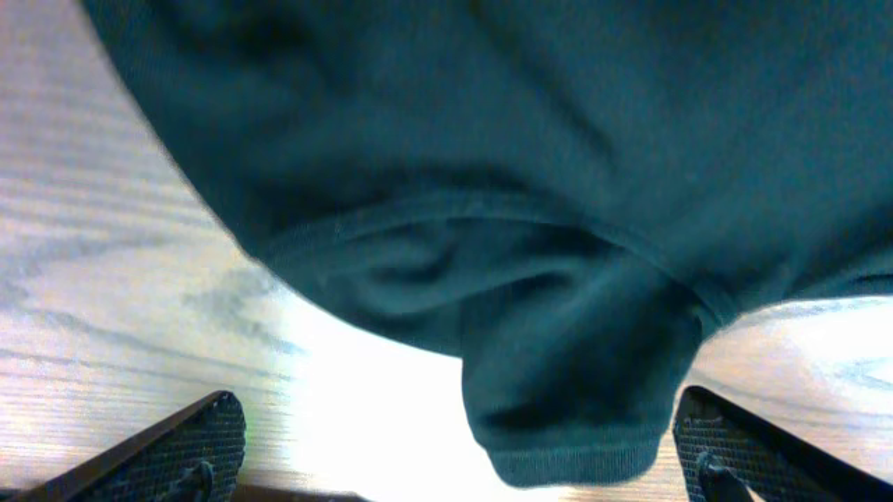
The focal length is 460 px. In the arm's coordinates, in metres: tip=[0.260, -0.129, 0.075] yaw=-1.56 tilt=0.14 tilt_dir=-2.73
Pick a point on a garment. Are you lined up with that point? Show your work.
Garment: pixel (540, 180)
Going straight down, the gripper lands at: (436, 227)
Gap right in the picture ≈ 0.035 m
Gap up in the picture ≈ 0.016 m
Picture right, in the arm's axes = (cos(yaw), sin(yaw)) = (cos(-1.56), sin(-1.56)) = (0.011, -1.000)
Picture up, in the arm's axes = (-sin(yaw), cos(yaw)) = (1.000, 0.011)
Move = gap right × picture right + gap up × picture up = 0.035 × (0.011, -1.000) + 0.016 × (1.000, 0.011) = (0.016, -0.035) m
Goal = tip + move = (0.260, -0.129) + (0.016, -0.035) = (0.276, -0.164) m
Distance to move = √(0.016² + (-0.035)²) = 0.038 m
Lined up (within 0.02 m)? 0.038 ≥ 0.02, so no
